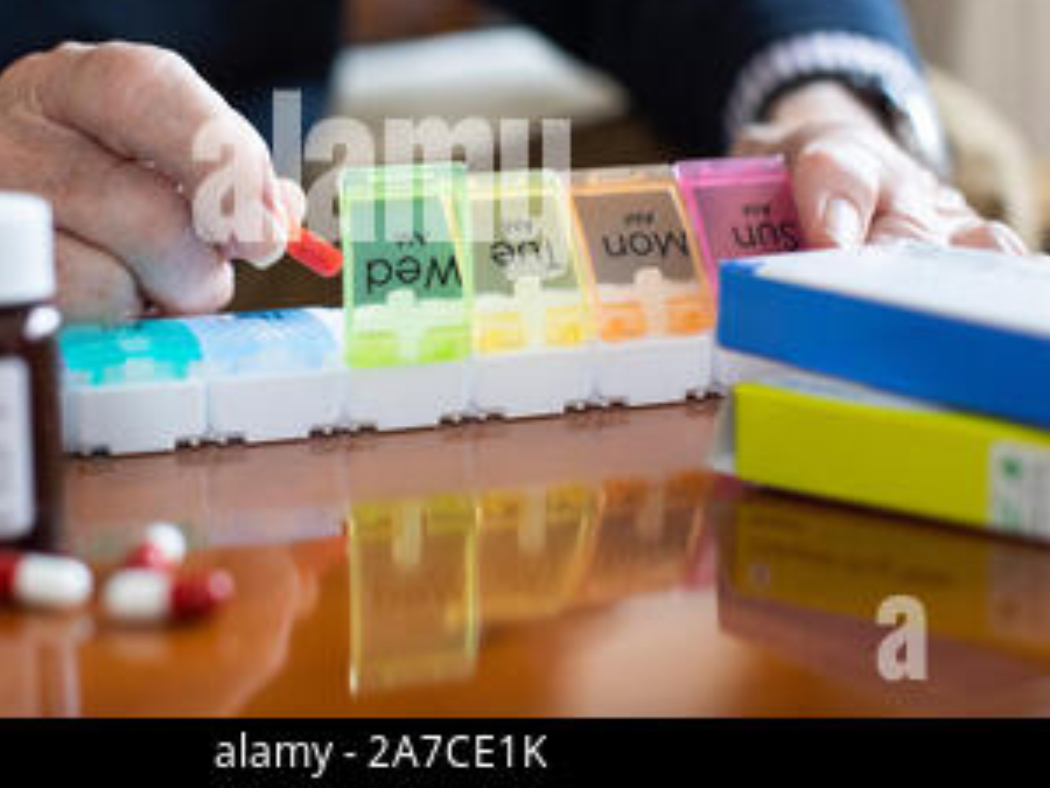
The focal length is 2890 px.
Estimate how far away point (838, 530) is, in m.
0.56
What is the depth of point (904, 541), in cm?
54.9
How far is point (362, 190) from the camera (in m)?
0.63
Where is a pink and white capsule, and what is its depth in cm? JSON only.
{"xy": [162, 593], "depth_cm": 51.3}
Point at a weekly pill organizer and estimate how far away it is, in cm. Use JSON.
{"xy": [453, 313], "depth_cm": 62.1}
